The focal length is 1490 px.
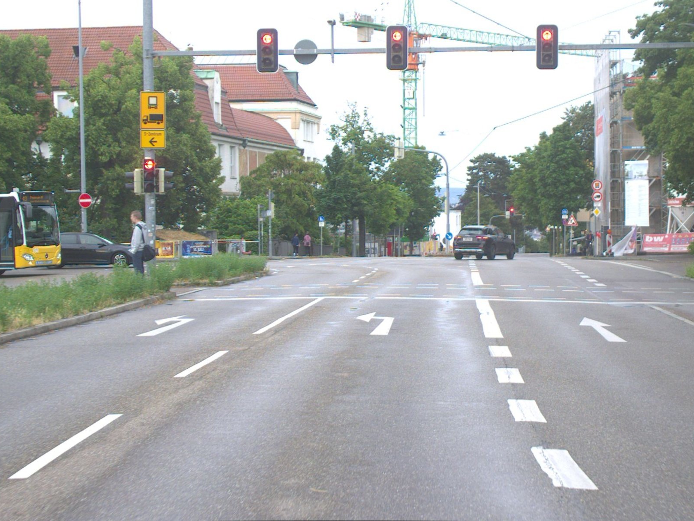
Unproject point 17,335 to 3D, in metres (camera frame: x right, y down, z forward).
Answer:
(-4.39, 0.99, 19.76)

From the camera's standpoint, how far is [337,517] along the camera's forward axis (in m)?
7.73

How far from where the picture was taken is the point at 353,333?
815 inches

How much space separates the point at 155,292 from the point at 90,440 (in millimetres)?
19311

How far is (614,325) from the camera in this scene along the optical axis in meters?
22.9

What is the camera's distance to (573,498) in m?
8.39

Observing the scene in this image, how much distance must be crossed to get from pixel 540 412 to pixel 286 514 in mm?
4821

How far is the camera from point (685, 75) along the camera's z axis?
7335cm

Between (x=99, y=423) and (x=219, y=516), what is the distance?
3.68 metres

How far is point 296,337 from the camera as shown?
64.4 feet

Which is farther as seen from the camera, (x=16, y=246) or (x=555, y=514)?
(x=16, y=246)

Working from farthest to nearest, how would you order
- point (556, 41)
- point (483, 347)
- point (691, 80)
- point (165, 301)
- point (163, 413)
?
point (691, 80), point (556, 41), point (165, 301), point (483, 347), point (163, 413)

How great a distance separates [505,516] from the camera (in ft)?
26.3

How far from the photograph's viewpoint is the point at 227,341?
19.0 m

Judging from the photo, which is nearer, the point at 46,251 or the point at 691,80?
the point at 46,251

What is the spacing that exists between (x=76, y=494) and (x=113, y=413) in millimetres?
3638

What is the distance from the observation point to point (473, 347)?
18.6 m

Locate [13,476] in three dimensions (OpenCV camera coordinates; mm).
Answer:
(-2014, 1292, 8952)

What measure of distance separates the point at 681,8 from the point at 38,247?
116 ft

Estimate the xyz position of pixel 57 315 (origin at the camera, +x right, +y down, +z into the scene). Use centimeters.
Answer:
(-449, 85, 2303)

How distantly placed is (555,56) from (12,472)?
2732 cm

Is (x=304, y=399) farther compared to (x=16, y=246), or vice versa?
(x=16, y=246)

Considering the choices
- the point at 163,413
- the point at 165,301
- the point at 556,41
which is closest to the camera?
the point at 163,413
